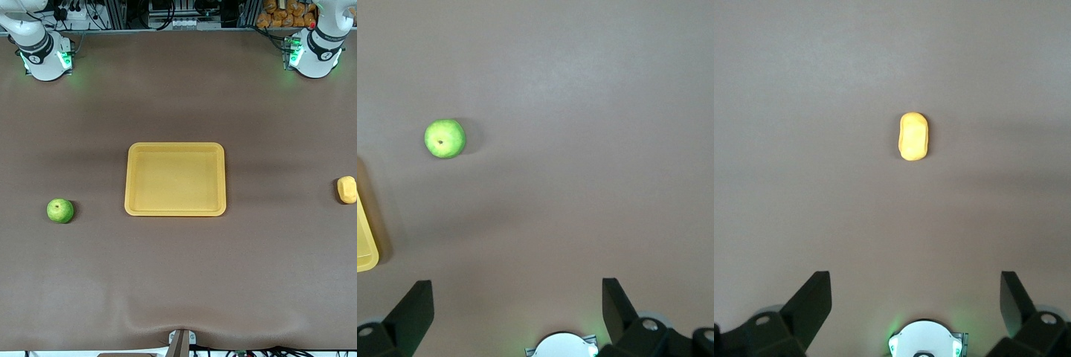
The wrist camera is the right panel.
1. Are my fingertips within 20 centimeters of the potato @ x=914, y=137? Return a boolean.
False
